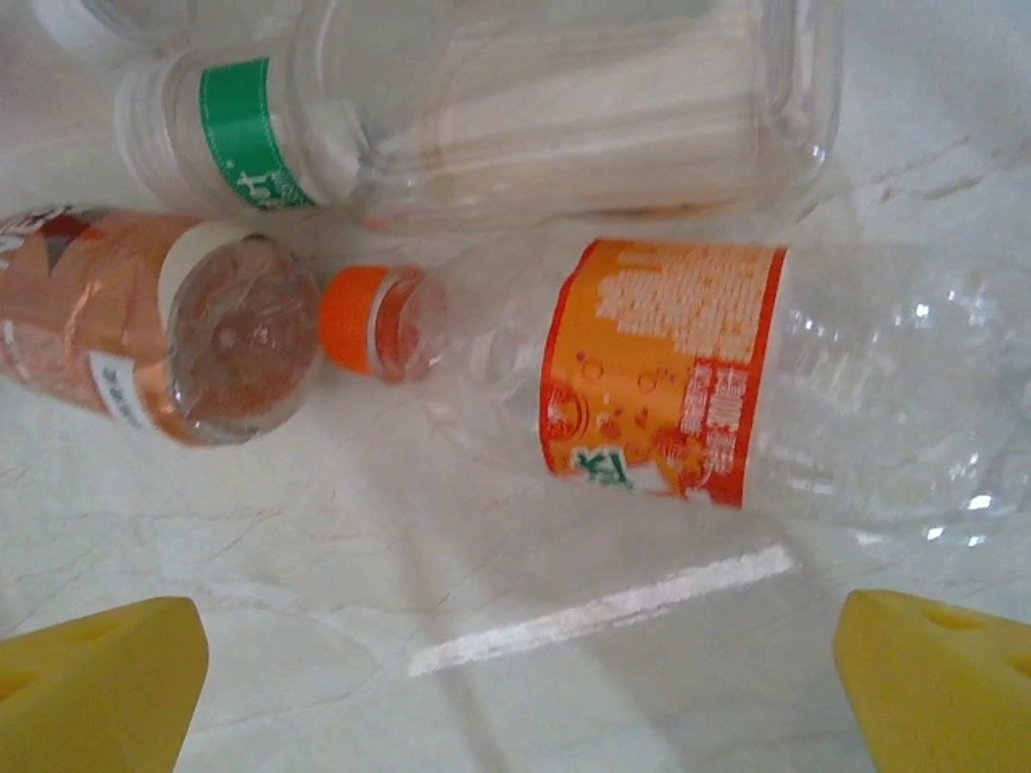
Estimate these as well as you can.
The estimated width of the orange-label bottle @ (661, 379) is 40 millimetres.
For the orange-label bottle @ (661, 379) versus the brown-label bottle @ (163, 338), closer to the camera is the orange-label bottle.
